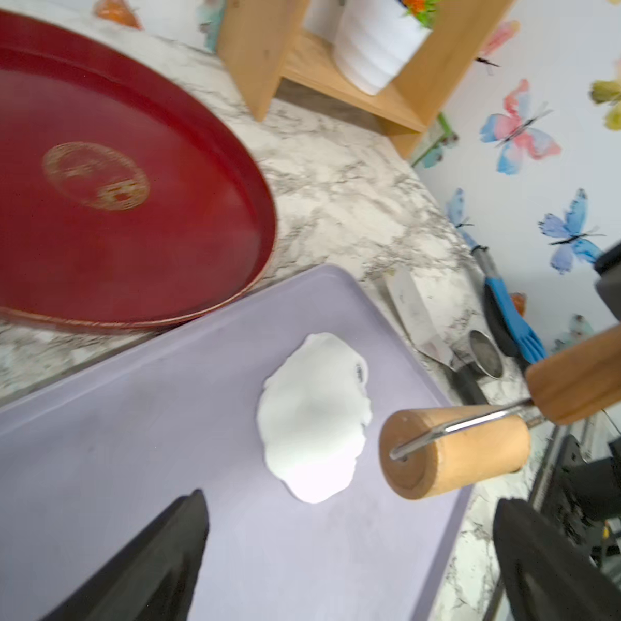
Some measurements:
Is 6 inches more than the distance from the fingertips to the red tray at (53, 190)? Answer: No.
How far is the dough at (315, 412) laterally from where the fingertips are? Answer: 1.1 inches left.
If the gripper moves 3 inches in the direction it points, is it still short of the dough at (315, 412), or not? Answer: Yes.
